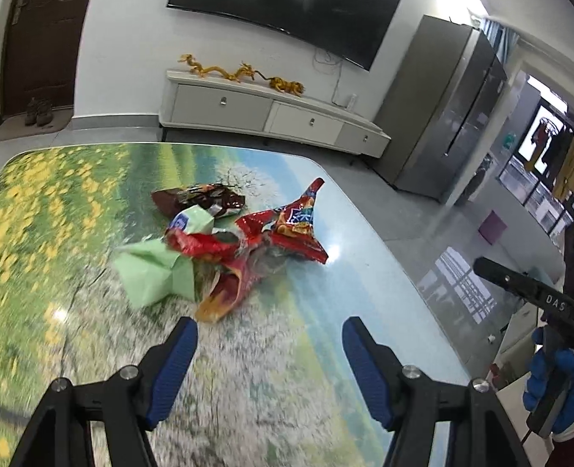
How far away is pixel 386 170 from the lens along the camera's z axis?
2.200 metres

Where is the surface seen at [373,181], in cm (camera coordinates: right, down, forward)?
(72.7, -44.2, 208.5)

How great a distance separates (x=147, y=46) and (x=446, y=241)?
255.7 centimetres

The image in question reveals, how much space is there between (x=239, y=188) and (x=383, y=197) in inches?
69.92

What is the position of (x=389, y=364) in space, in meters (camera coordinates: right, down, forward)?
(0.036, 0.044, 0.076)

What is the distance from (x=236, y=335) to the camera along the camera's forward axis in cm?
19.3

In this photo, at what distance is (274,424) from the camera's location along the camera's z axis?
147mm

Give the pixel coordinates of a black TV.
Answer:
(283, 9)

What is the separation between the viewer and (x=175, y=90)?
3.751 feet

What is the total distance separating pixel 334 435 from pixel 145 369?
16.1cm

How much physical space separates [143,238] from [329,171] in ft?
5.746

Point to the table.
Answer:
[42,229]

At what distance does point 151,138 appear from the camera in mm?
1338

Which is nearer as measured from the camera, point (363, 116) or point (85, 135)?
point (85, 135)

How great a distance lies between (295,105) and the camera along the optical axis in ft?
5.038

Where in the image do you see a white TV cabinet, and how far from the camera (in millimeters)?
[274,115], 1536 millimeters

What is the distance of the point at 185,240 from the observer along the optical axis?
170 mm

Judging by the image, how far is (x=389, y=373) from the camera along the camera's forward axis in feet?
0.234

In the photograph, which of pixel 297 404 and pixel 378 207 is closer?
pixel 297 404

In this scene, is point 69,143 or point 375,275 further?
point 69,143
